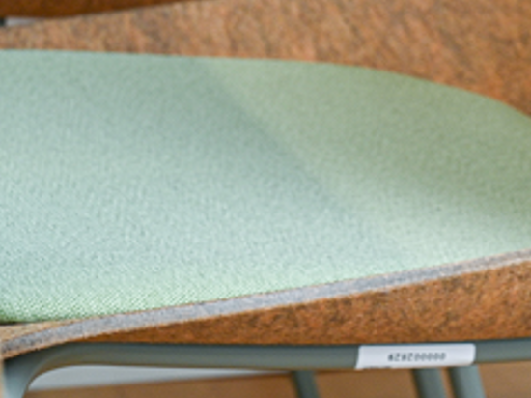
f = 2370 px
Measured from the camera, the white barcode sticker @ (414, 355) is 106 cm away.
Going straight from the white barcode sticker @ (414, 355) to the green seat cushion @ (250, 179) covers 12 cm.
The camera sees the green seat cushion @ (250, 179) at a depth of 112 cm.
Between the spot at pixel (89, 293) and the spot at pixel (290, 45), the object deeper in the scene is the spot at pixel (290, 45).
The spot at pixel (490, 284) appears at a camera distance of 105 cm.
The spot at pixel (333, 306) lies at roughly 103 cm from the camera.
